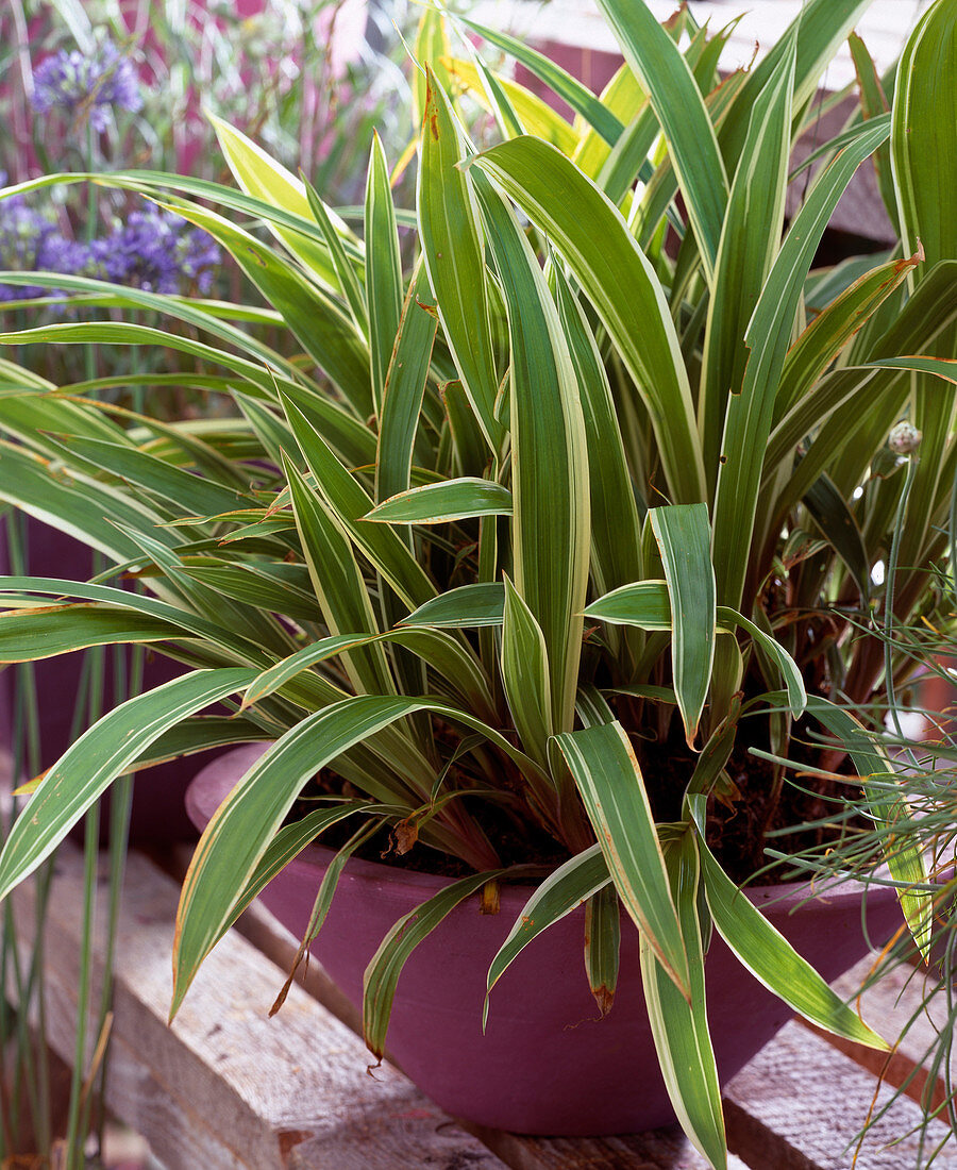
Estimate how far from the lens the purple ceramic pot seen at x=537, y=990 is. 951 millimetres.
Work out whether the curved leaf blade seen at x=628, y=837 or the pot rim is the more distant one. The pot rim.
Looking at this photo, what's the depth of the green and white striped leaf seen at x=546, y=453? 905 millimetres.
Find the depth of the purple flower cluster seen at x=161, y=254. 1362 millimetres.
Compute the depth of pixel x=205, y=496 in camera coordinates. 1106 millimetres.
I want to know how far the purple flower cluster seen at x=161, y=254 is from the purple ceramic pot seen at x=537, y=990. 707 millimetres.
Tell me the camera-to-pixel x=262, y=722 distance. 1036 millimetres.
